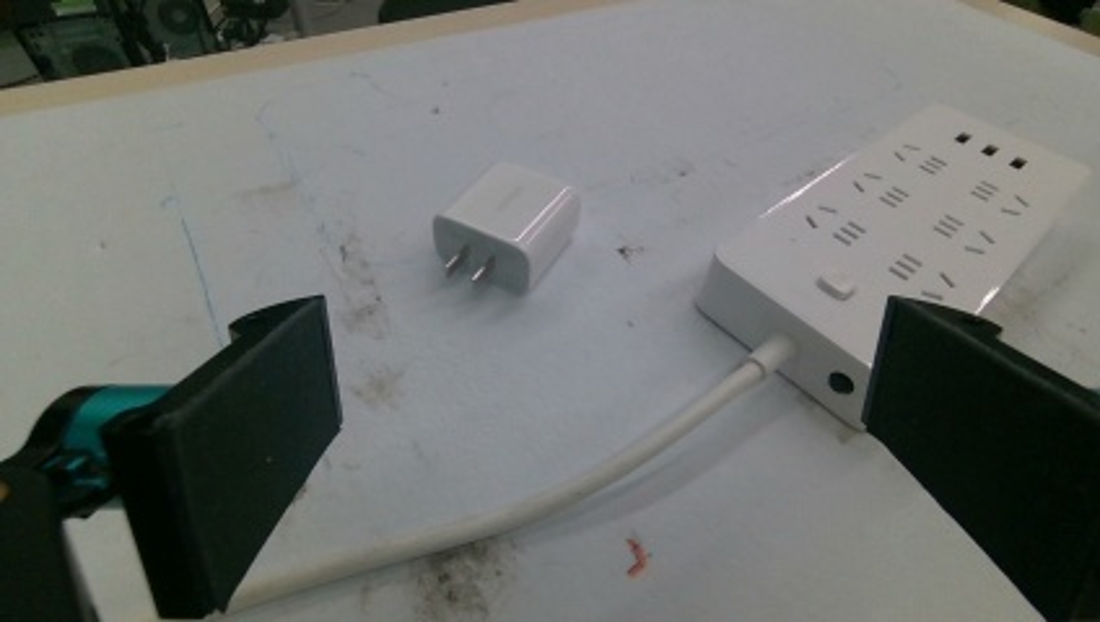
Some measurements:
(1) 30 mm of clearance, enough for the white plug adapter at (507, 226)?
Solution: no
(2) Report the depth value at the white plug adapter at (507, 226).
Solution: 22.8 cm
